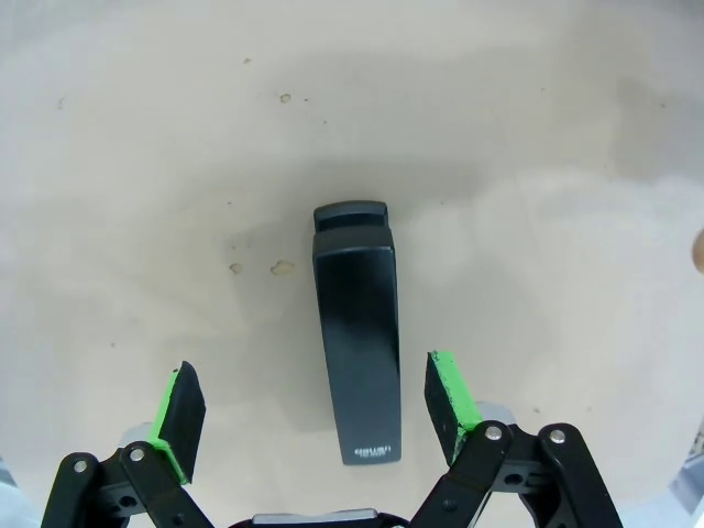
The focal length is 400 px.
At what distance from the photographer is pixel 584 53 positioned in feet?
0.52

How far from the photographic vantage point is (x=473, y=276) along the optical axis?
0.19 meters

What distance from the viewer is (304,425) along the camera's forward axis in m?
0.20

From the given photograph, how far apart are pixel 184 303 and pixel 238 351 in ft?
0.12

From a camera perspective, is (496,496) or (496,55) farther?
(496,496)

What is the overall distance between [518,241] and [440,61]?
0.09m

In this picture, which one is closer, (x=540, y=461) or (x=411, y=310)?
(x=540, y=461)

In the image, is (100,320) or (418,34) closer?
(418,34)

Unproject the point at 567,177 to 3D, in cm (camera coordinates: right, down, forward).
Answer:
(10.6, -4.7, 17.5)

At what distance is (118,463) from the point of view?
0.09 metres

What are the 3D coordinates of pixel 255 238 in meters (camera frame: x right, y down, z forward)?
(-0.044, -0.015, 0.180)

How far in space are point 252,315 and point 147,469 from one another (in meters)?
0.11

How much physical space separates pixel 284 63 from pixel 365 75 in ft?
0.12

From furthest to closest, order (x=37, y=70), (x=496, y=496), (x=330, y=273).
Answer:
(x=496, y=496) → (x=37, y=70) → (x=330, y=273)

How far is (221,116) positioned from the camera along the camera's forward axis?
0.545 feet

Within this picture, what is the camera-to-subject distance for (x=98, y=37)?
153 mm

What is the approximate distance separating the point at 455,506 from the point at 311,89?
0.540 feet

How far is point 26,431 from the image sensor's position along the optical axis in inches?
8.26

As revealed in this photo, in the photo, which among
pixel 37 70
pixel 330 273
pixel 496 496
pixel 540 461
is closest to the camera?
pixel 540 461

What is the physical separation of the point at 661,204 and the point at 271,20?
0.23 m

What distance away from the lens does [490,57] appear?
0.528 feet

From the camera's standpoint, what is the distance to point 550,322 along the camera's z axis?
193 millimetres

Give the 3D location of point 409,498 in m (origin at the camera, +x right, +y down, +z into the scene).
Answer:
(0.035, 0.141, 0.220)
